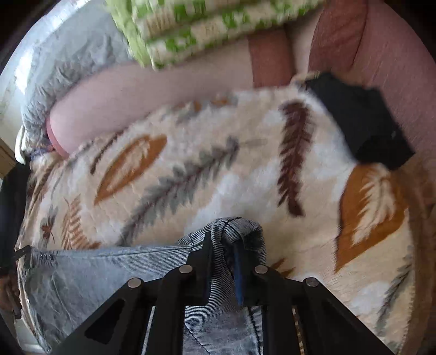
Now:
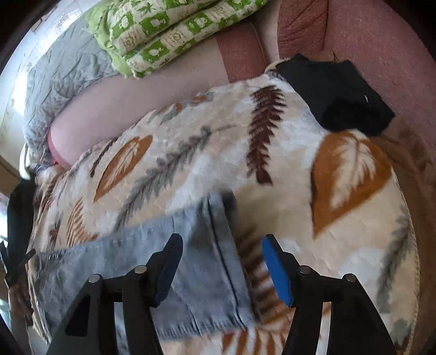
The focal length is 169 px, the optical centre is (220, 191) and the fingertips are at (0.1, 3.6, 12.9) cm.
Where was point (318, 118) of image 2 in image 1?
[353, 149]
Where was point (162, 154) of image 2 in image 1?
[179, 162]
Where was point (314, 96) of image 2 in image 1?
[352, 124]
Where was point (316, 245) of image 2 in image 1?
[336, 278]
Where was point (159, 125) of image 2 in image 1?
[175, 126]
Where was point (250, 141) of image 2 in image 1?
[281, 163]
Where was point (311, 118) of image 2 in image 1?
[340, 145]
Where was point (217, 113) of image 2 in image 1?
[244, 123]
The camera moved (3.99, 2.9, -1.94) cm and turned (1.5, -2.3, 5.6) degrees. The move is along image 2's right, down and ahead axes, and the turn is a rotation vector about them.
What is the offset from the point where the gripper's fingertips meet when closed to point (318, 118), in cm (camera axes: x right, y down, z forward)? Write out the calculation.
Match in image 1: (353, 149)
Lens distortion: too large to triangulate
Estimated depth ≈ 17.8 cm
Right of the camera ≈ 12.8 cm
Down from the camera ≈ -9.6 cm
From the fingertips = (right, down, depth) - fingertips = (12.8, -9.6, 17.8) - (0.1, 3.6, 12.9) = (12.7, -13.2, 4.9) cm
Between the fingers? no
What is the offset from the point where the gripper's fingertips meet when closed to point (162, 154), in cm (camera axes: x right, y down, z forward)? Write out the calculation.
Match in image 1: (179, 162)
Lens distortion: too large to triangulate
Estimated depth ≈ 25.0 cm
Right of the camera ≈ -9.1 cm
Down from the camera ≈ -5.8 cm
From the fingertips = (right, down, depth) - fingertips = (-9.1, -5.8, 25.0) - (0.1, 3.6, 12.9) = (-9.2, -9.4, 12.1) cm
Between the fingers? no
